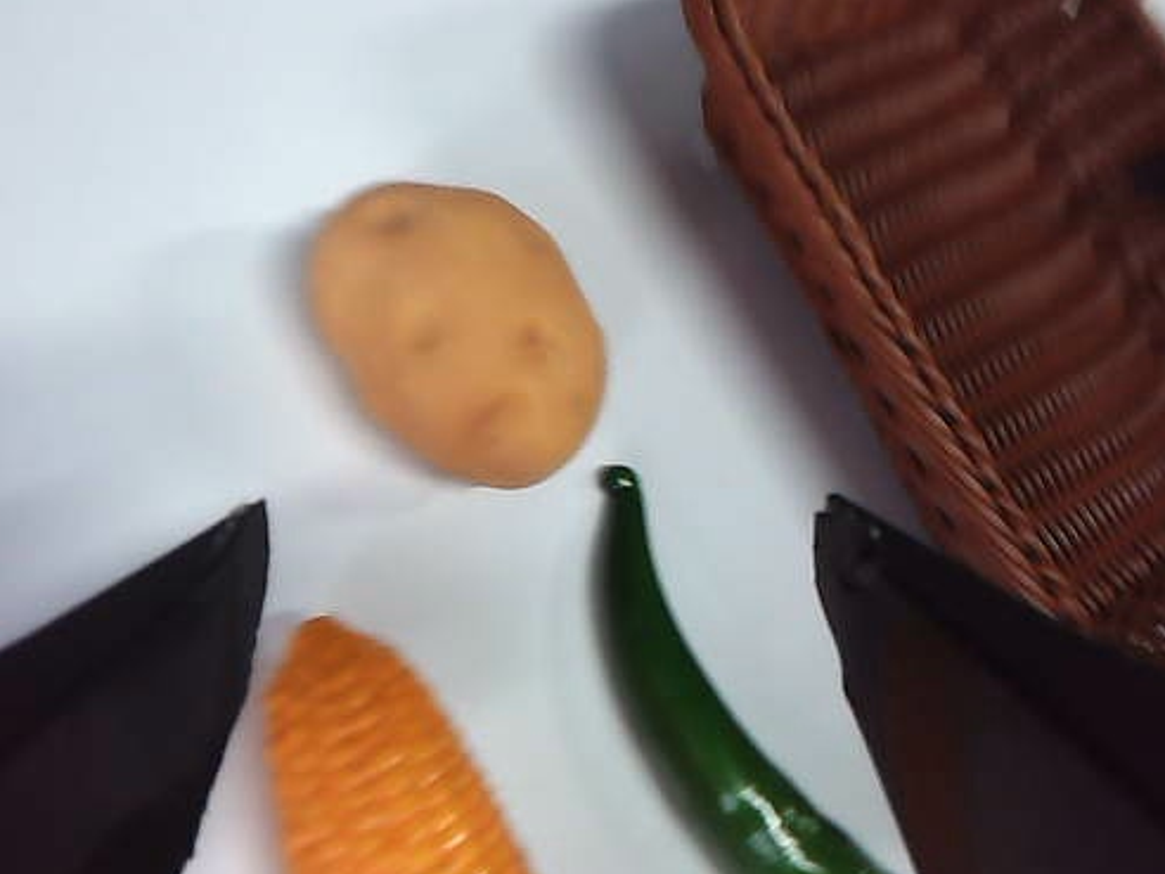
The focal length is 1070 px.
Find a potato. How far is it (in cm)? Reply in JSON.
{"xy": [458, 330], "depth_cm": 26.1}
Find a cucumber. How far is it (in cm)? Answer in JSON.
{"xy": [694, 721], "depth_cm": 28.6}
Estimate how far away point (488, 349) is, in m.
0.262
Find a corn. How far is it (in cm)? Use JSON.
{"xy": [387, 766], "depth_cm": 22.5}
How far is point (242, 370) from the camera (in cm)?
30.2
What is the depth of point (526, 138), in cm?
37.6
